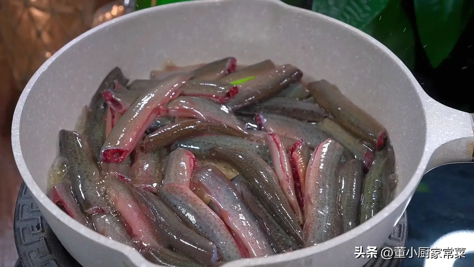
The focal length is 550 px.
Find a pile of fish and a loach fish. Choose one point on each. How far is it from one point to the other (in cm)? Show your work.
Pile of fish: pixel (222, 162), depth ≈ 34.7 cm
Loach fish: pixel (194, 89), depth ≈ 38.0 cm
Difference across the image ≈ 5.3 cm
Depth difference = 38.0 - 34.7 = 3.3 cm
Straight-line distance = sqrt(difference across the image^2 + depth difference^2) = sqrt(5.3^2 + 3.3^2) = 6.2 cm
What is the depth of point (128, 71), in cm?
41.1
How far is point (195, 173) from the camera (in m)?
0.331
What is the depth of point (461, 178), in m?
0.414
